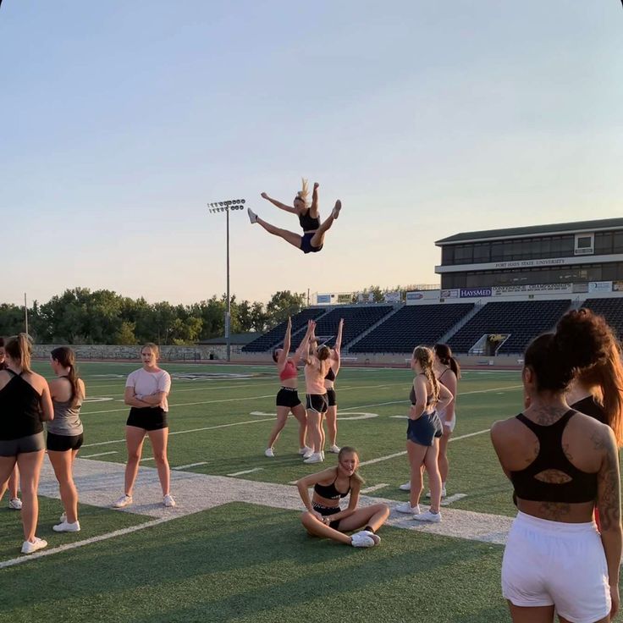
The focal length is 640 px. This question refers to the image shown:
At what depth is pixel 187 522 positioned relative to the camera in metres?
6.38

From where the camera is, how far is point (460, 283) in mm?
56062

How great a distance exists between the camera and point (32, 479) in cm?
545

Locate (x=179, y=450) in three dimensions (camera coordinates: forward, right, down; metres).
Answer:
(10.41, -2.15, 2.26)

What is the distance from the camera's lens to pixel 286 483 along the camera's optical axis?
26.5 feet

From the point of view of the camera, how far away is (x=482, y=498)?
24.1ft

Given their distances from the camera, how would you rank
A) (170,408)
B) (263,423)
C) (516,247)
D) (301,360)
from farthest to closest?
(516,247)
(170,408)
(263,423)
(301,360)

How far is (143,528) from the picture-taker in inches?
245

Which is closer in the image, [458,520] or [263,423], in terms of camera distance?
[458,520]

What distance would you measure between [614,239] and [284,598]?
50432 millimetres

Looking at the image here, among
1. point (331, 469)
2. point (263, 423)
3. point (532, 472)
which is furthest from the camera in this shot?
point (263, 423)

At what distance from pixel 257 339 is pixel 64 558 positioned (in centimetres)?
5418

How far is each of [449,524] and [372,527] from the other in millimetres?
976

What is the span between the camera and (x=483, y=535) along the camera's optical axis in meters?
6.01

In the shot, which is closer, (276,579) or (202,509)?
(276,579)

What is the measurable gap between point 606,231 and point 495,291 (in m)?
9.48

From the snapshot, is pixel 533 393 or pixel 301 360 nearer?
pixel 533 393

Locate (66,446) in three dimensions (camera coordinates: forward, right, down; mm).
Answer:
(5930, -2267, 1249)

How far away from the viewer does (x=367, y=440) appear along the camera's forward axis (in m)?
11.4

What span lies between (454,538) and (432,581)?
1107 millimetres

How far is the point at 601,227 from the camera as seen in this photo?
4878cm

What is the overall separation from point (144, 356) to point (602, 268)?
4888cm

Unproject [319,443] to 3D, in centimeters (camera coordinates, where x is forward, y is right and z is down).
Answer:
(946, 12, 196)
